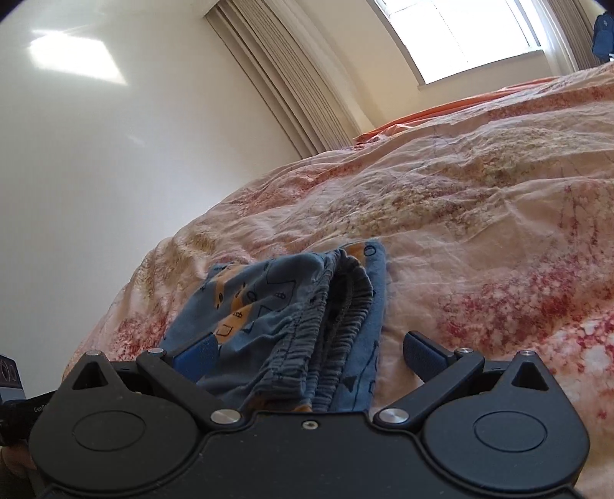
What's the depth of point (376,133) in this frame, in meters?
I'd estimate 1.343 meters.
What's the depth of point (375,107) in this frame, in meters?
I'd estimate 2.284 meters.
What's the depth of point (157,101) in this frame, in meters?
I'd estimate 1.556 meters.
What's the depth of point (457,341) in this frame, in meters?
I'd estimate 0.135 meters.
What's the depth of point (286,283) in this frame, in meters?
I'd estimate 0.203 meters.
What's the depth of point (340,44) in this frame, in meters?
I'd estimate 2.009 meters.
